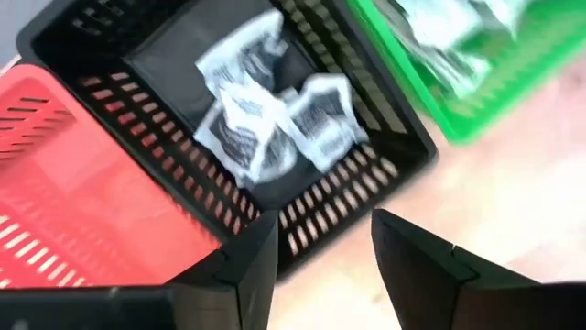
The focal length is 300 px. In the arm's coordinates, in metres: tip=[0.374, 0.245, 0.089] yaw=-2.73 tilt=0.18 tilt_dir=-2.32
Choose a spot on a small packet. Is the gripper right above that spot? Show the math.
Small packet: pixel (322, 127)
Spot straight below the gripper: (291, 164)
Offset right in the image ≈ 0.019 m
Offset up in the image ≈ 0.022 m
Image right, in the arm's axes = (cos(yaw), sin(yaw)) = (cos(-2.73), sin(-2.73)) = (-0.916, -0.400)
Image up, in the arm's axes = (-sin(yaw), cos(yaw)) = (0.400, -0.916)
Move = offset right × image right + offset up × image up = 0.019 × (-0.916, -0.400) + 0.022 × (0.400, -0.916) = (-0.009, -0.028) m
Target = tip + move = (0.374, 0.245) + (-0.009, -0.028) = (0.365, 0.217) m
Distance to move = √((-0.009)² + (-0.028)²) = 0.029 m
Lined up (within 0.02 m)? 0.029 ≥ 0.02, so no
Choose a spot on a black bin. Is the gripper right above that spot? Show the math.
Black bin: pixel (84, 37)
Spot straight below the gripper: (291, 164)
Offset right in the image ≈ -0.093 m
Offset up in the image ≈ 0.069 m
Image right, in the arm's axes = (cos(yaw), sin(yaw)) = (cos(-2.73), sin(-2.73)) = (-0.916, -0.400)
Image up, in the arm's axes = (-sin(yaw), cos(yaw)) = (0.400, -0.916)
Move = offset right × image right + offset up × image up = -0.093 × (-0.916, -0.400) + 0.069 × (0.400, -0.916) = (0.113, -0.026) m
Target = tip + move = (0.374, 0.245) + (0.113, -0.026) = (0.487, 0.219) m
Distance to move = √(0.113² + (-0.026)²) = 0.116 m
Lined up (within 0.02 m)? 0.116 ≥ 0.02, so no
